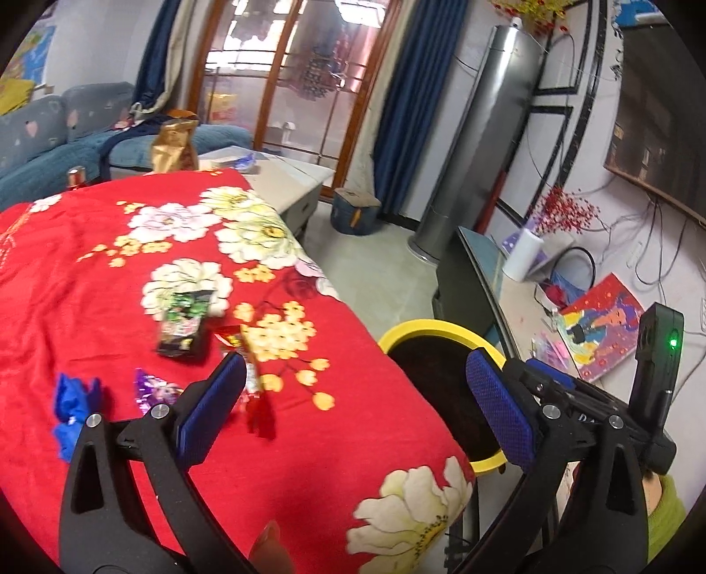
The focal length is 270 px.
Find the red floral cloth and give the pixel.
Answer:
(110, 274)

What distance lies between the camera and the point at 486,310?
79.4cm

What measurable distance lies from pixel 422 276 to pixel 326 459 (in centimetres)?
156.7

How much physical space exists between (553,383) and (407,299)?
1287mm

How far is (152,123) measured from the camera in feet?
4.65

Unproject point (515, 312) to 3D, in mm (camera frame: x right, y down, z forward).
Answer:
(506, 98, 733)

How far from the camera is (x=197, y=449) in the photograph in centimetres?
6.2

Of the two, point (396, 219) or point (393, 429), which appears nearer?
point (393, 429)

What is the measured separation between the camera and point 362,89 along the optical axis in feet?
5.81

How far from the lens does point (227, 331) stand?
231 mm

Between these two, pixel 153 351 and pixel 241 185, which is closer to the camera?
pixel 153 351

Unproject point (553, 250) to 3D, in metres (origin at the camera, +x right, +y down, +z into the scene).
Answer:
(0.865, -0.134, 0.933)

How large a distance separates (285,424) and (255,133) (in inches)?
97.06

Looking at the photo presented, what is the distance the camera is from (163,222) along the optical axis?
359 millimetres

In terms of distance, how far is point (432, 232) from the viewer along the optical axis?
5.835ft

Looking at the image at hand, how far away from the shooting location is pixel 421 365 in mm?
477

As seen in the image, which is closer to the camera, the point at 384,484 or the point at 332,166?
the point at 384,484

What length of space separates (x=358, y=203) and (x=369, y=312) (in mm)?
792
